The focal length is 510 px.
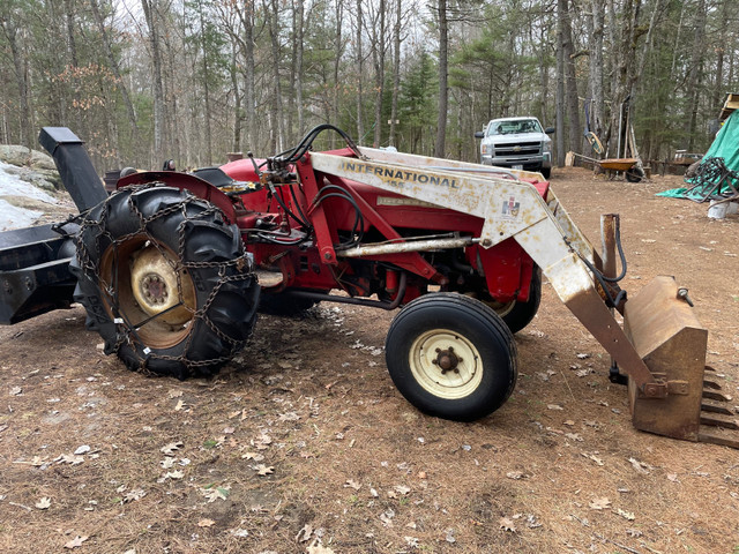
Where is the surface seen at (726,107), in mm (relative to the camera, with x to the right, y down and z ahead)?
(8396, -3974, 12016)

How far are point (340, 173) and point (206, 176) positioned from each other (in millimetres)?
1575

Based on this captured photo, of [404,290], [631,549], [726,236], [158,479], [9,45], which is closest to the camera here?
[631,549]

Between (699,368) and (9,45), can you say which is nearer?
(699,368)

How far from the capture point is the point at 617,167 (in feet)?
49.0

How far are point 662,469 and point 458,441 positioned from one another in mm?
1070

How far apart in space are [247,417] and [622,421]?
2.36 metres

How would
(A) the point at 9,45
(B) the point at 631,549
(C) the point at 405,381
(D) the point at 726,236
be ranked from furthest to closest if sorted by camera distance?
(A) the point at 9,45, (D) the point at 726,236, (C) the point at 405,381, (B) the point at 631,549

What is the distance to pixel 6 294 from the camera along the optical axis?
4078 mm

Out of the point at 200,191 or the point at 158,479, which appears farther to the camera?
the point at 200,191

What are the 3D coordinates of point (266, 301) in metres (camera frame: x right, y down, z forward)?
(-1.04, 0.25, 5.13)

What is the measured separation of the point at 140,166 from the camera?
36312 millimetres

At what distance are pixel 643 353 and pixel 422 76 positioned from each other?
28.9 m

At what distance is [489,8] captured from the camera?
19750 millimetres

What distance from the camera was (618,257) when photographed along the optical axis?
21.8ft

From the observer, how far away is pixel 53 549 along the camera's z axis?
7.02ft

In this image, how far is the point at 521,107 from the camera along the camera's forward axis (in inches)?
1555

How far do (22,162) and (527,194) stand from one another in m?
16.1

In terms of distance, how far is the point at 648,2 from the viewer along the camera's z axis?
77.5 ft

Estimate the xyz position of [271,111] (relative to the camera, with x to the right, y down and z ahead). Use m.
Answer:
(-4.92, -8.35, 25.78)

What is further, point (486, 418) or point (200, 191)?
point (200, 191)

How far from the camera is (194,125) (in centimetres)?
4012

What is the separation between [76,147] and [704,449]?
227 inches
